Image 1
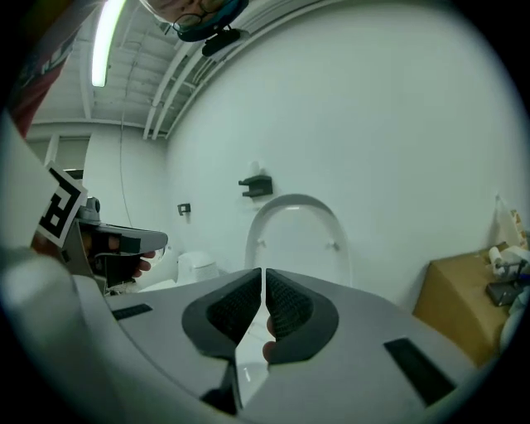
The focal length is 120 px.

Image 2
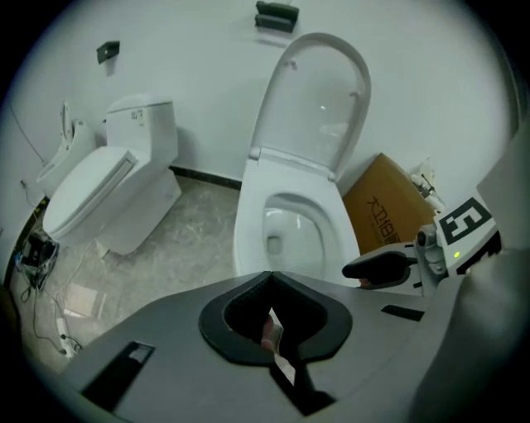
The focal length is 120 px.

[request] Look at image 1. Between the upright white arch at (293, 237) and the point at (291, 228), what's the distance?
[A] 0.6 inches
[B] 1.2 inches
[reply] [B] 1.2 inches
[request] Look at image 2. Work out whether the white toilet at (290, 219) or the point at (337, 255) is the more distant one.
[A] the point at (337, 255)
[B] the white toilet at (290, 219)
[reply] [B] the white toilet at (290, 219)
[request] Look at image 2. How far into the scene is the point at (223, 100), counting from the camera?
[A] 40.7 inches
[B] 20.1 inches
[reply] [B] 20.1 inches
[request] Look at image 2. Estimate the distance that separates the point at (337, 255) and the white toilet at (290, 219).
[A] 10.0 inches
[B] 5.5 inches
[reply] [A] 10.0 inches
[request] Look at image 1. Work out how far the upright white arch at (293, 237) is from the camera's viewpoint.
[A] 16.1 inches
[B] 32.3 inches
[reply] [A] 16.1 inches
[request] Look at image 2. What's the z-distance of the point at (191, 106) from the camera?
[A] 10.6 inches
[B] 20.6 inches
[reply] [B] 20.6 inches
